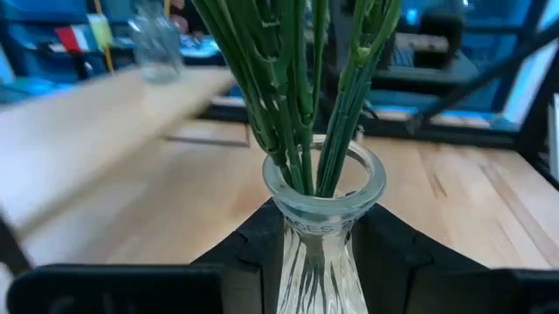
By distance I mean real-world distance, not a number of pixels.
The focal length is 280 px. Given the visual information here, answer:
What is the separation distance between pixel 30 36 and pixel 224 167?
14.129ft

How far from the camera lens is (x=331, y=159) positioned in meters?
0.089

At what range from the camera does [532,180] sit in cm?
45.4

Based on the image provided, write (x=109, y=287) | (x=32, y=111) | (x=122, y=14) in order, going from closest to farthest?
(x=109, y=287) → (x=32, y=111) → (x=122, y=14)

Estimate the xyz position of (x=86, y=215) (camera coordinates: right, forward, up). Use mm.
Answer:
(-266, 380, -75)

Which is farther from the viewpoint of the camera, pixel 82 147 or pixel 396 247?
pixel 82 147

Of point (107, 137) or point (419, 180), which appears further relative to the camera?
point (419, 180)

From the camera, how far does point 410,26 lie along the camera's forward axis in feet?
0.925

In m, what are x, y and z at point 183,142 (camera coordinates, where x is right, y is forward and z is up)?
(-0.201, 0.578, 0.036)

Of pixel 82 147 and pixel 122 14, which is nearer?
pixel 82 147

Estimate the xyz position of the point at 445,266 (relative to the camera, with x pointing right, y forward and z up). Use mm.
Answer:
(34, 57, -22)

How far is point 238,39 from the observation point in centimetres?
6.5

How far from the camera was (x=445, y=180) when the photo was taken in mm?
455

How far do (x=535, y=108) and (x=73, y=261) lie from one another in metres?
0.735

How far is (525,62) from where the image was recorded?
1.536 ft

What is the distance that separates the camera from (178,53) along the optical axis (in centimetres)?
41.1

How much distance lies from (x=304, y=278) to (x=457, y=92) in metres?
0.546

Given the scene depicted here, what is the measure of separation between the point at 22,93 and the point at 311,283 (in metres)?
4.461

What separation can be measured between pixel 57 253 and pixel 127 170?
0.603 ft

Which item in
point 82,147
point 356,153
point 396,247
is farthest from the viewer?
point 82,147

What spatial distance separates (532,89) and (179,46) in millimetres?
603

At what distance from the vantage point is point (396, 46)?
0.298 metres

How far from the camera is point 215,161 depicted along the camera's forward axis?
50.9 centimetres
